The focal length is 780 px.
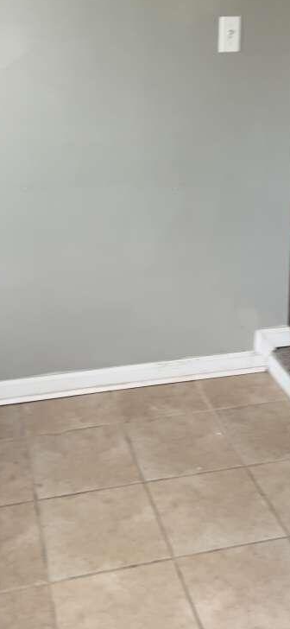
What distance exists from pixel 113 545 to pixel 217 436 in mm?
577

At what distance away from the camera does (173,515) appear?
6.91 feet

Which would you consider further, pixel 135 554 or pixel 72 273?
pixel 72 273

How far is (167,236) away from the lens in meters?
2.56

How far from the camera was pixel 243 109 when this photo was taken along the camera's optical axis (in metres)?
2.45

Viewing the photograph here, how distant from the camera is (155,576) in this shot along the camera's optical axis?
1.90 meters

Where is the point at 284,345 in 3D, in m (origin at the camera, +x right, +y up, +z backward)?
(0.50, -0.11, -2.82)

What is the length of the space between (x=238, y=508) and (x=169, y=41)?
1373 mm

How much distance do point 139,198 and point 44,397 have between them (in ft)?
2.45

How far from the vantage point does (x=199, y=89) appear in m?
2.39

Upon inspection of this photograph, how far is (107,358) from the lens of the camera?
2686 mm

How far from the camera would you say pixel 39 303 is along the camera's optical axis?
2.54m

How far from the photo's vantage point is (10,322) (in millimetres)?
2539

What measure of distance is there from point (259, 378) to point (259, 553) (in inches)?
35.6

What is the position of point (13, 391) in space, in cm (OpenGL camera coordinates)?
(-44, -26, -263)

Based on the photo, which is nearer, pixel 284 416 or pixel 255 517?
pixel 255 517

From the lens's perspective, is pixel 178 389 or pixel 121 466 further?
pixel 178 389

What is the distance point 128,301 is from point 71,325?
0.68ft

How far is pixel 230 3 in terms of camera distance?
7.56 feet

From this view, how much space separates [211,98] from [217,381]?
99 cm

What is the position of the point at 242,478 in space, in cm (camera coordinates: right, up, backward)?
(28, -47, -225)
